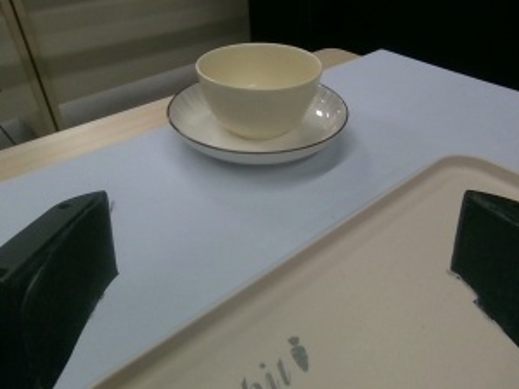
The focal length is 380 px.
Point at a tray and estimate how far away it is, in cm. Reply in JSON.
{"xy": [358, 317], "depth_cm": 22.2}
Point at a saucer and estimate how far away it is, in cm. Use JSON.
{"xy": [191, 118], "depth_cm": 39.9}
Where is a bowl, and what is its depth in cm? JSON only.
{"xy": [258, 76], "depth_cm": 40.9}
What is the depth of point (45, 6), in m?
1.225
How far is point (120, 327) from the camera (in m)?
0.220
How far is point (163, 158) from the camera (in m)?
0.360
